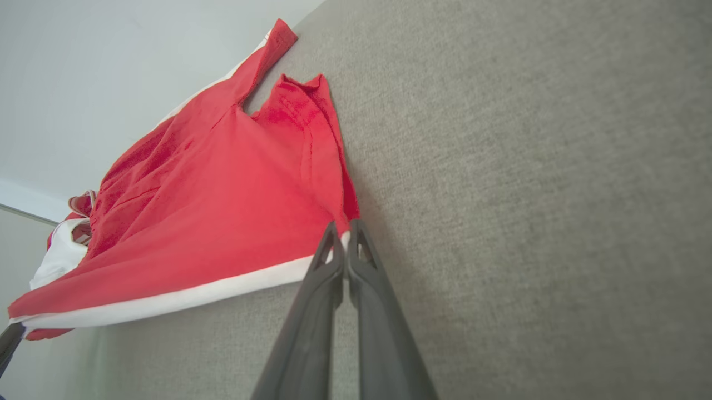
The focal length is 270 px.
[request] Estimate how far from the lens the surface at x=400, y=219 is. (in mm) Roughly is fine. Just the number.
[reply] 111
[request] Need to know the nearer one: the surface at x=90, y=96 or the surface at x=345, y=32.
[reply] surface at x=345, y=32
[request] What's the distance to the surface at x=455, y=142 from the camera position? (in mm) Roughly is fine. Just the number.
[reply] 109
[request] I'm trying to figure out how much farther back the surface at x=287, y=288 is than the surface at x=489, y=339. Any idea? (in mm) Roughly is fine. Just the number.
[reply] 57
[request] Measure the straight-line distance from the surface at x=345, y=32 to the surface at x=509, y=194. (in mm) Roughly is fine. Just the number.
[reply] 184
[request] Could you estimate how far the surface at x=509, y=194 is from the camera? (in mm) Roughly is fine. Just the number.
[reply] 91
